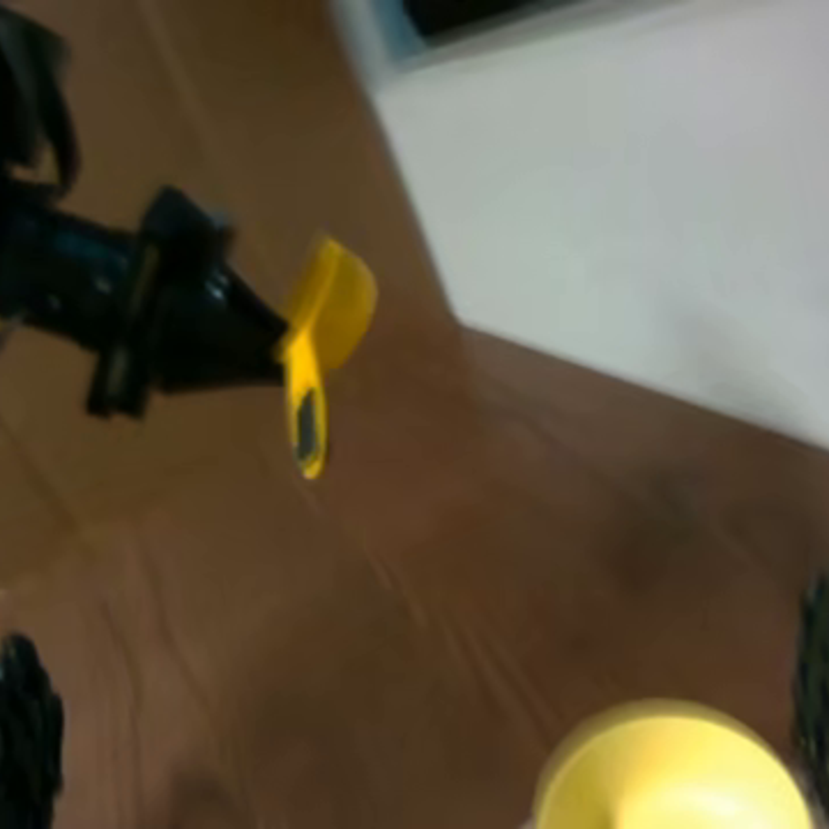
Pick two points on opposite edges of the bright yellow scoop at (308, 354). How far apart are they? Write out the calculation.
Real span ≈ 3.0 cm
Endpoints: (278, 345), (340, 365)
Span in the image = √((340 - 278)² + (365 - 345)²) = 65 px
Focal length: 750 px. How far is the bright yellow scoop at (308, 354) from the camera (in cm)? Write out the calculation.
Depth = focal length × real span / span in the image = 750 × 3.0 / 65 = 34.6 cm
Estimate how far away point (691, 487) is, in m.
0.626
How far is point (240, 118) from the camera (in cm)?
90.7
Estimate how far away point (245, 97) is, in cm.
90.4
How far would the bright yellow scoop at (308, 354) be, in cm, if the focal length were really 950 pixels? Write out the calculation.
Depth = focal length × real span / span in the image = 950 × 3.0 / 65 = 43.8 cm
